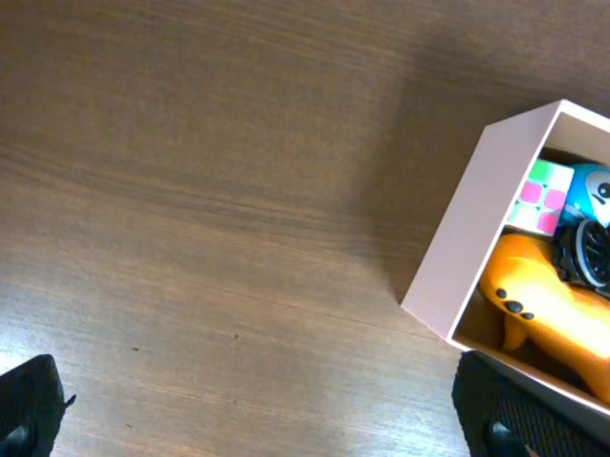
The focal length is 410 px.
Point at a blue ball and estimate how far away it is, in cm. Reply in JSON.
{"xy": [596, 202], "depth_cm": 32.6}
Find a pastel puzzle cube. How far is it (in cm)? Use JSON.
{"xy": [543, 196], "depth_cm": 32.9}
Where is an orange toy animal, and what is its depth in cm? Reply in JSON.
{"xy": [559, 315], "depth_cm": 32.4}
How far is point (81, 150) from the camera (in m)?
0.393
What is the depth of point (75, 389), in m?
0.405
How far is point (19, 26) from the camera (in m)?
0.388
